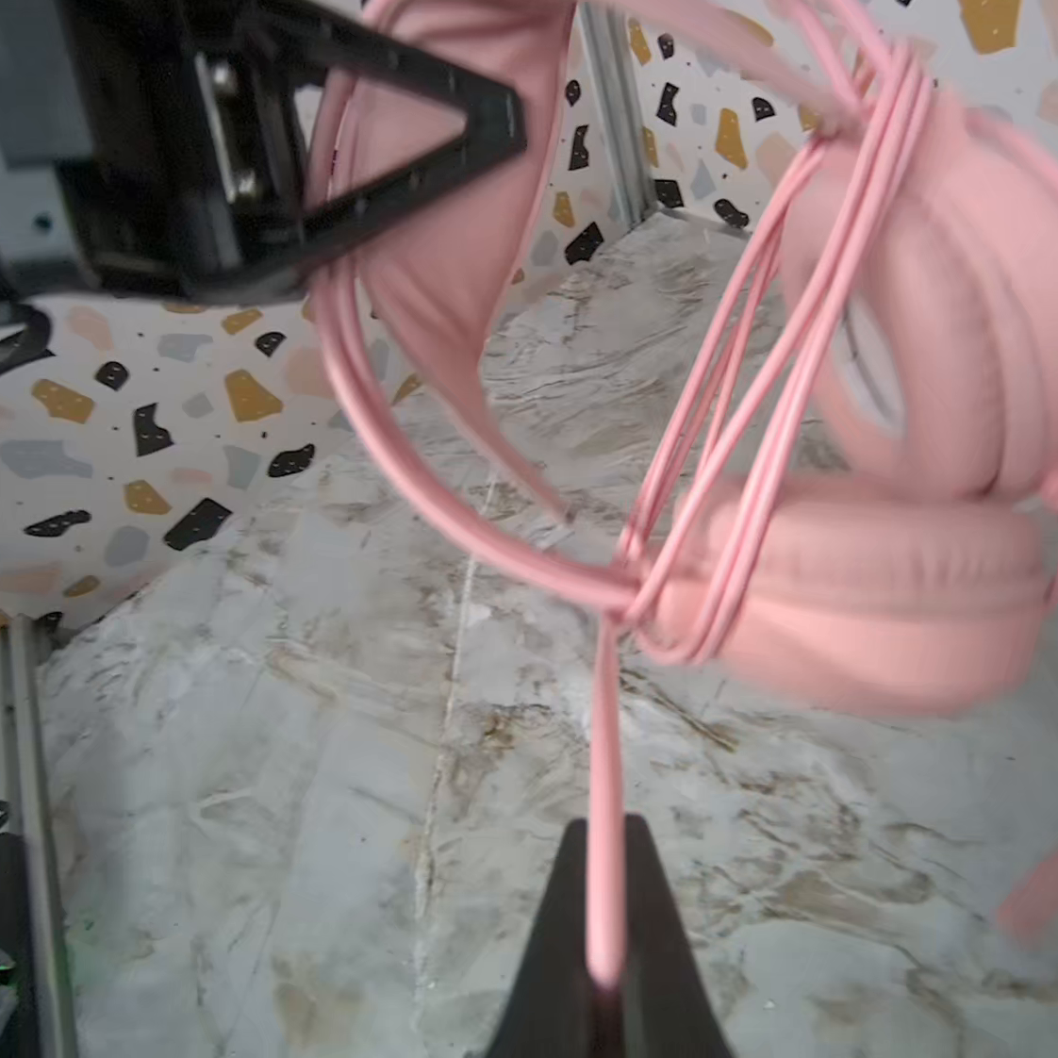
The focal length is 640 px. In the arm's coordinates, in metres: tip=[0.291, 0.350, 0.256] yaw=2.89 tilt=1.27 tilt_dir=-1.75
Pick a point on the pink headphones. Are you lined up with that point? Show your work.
Pink headphones: pixel (893, 199)
Where the gripper would land if it went straight down: (740, 1055)
Offset right in the image ≈ 0.077 m
Offset up in the image ≈ 0.112 m
Image right, in the arm's axes = (cos(yaw), sin(yaw)) = (cos(2.89), sin(2.89)) = (-0.969, 0.249)
Image up, in the arm's axes = (-sin(yaw), cos(yaw)) = (-0.249, -0.969)
Move = offset right × image right + offset up × image up = 0.077 × (-0.969, 0.249) + 0.112 × (-0.249, -0.969) = (-0.103, -0.089) m
Target = tip + move = (0.291, 0.350) + (-0.103, -0.089) = (0.188, 0.261) m
Distance to move = √((-0.103)² + (-0.089)²) = 0.136 m
Lined up (within 0.02 m)? 0.136 ≥ 0.02, so no
